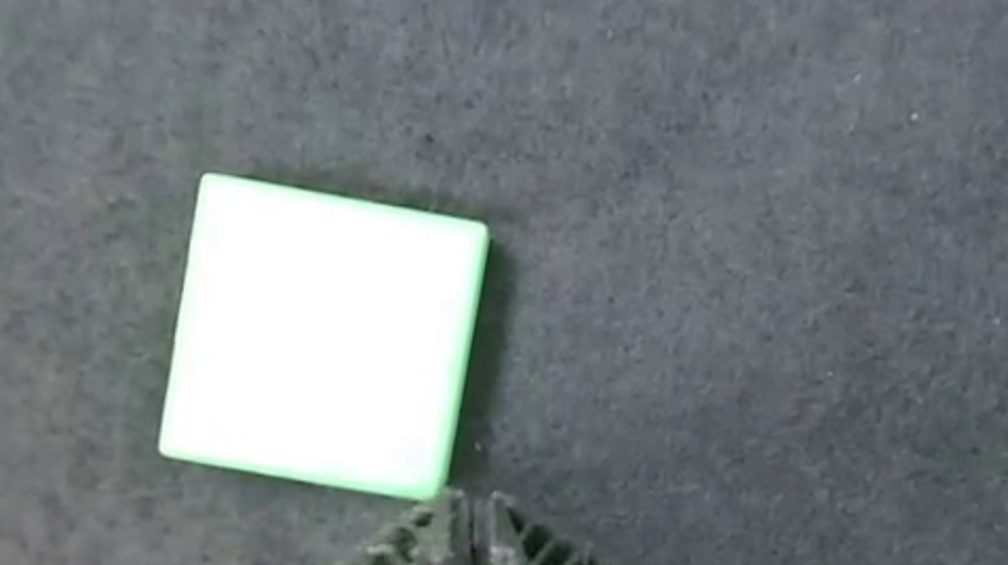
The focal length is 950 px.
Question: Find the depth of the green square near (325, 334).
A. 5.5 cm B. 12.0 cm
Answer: B

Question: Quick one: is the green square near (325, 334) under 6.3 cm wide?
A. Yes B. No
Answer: A

